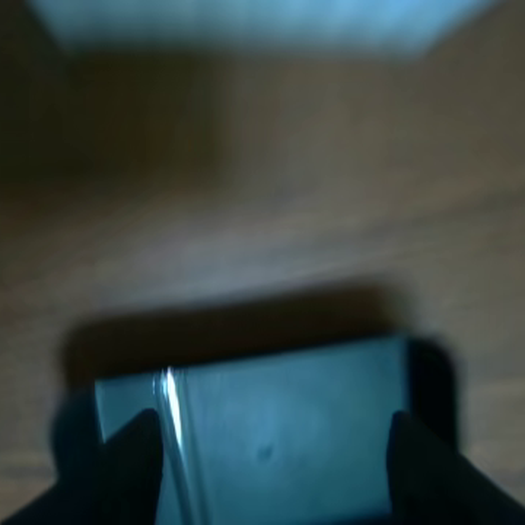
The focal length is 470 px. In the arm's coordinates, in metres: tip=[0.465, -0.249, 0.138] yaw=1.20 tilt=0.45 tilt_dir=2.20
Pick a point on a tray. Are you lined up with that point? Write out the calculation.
Tray: at (282, 423)
Where the gripper would land: (217, 308)
Offset right in the image: about 0.034 m
Offset up in the image: about -0.063 m
Image right, in the arm's axes = (cos(yaw), sin(yaw)) = (cos(1.20), sin(1.20)) = (0.362, 0.932)
Image up, in the arm's axes = (-sin(yaw), cos(yaw)) = (-0.932, 0.362)
Move = offset right * image right + offset up * image up = 0.034 * (0.362, 0.932) + (-0.063) * (-0.932, 0.362) = (0.071, 0.009) m
New position = tip + move = (0.465, -0.249) + (0.071, 0.009) = (0.536, -0.240) m
Distance to move = sqrt(0.071^2 + 0.009^2) = 0.072 m
Lined up (within 0.02 m)? 0.072 >= 0.02, so no
